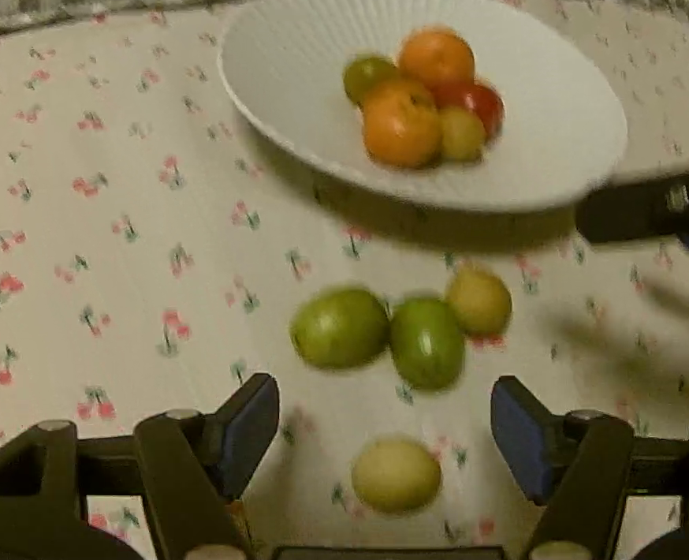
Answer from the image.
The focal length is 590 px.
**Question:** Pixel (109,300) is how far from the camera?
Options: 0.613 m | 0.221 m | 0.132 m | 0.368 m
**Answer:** 0.221 m

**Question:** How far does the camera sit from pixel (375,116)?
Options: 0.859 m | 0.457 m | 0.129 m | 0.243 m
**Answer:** 0.243 m

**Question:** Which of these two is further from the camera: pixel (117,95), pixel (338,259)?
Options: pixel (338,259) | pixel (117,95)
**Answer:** pixel (117,95)

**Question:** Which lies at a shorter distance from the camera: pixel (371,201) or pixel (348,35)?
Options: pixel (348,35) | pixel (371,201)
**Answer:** pixel (371,201)

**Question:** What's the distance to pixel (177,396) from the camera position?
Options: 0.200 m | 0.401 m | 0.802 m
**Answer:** 0.200 m

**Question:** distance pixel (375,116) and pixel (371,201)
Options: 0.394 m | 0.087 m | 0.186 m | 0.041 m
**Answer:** 0.041 m

